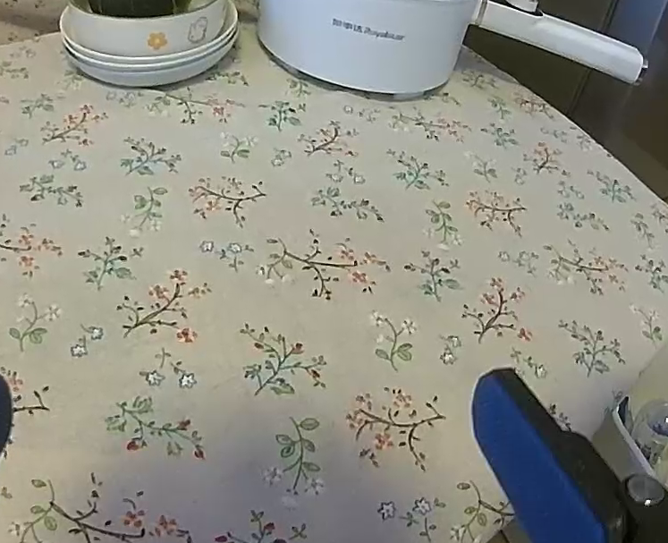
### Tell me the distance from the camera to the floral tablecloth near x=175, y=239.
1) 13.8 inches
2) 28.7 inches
1

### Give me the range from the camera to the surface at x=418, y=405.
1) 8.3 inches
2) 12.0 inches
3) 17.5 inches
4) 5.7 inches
2

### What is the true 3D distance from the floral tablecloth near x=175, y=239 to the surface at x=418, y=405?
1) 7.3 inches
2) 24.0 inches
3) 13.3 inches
1

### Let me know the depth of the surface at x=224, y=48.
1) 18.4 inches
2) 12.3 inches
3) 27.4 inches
1

